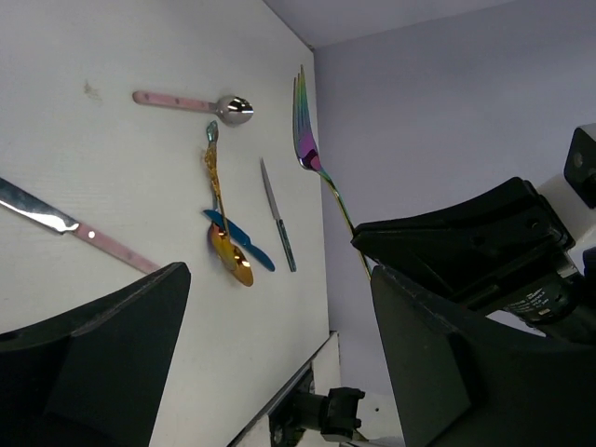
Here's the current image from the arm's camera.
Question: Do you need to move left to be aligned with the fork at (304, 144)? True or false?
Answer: false

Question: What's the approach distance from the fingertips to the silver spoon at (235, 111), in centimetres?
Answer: 36.8cm

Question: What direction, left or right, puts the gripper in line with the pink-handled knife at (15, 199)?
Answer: left

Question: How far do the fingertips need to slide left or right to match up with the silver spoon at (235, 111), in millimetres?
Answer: left by 79mm

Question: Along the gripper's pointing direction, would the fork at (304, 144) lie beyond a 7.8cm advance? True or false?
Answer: true

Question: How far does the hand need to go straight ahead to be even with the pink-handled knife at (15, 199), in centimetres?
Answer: 10.3cm

